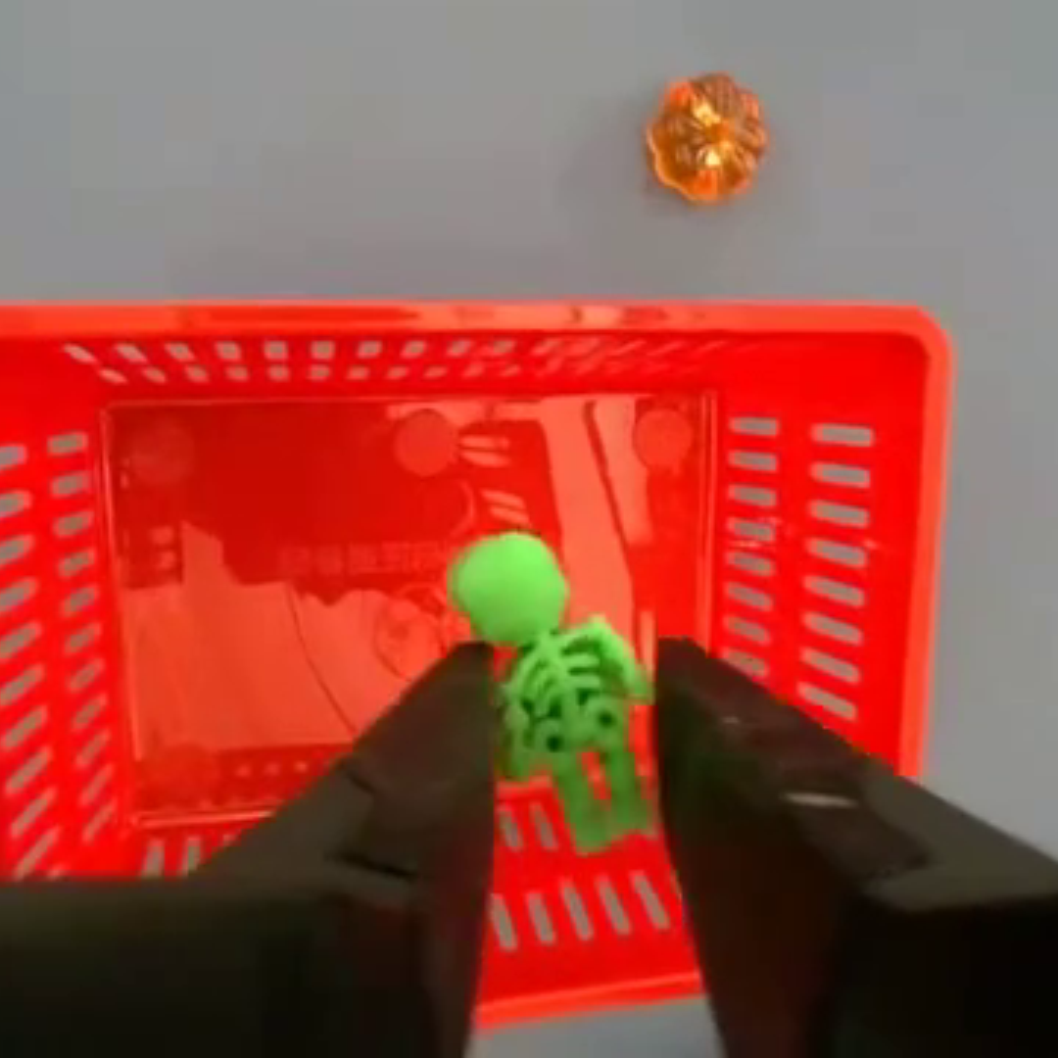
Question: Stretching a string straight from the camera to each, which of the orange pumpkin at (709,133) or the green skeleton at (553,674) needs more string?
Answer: the orange pumpkin

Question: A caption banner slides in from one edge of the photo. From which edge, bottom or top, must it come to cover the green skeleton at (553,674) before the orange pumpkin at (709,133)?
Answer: bottom

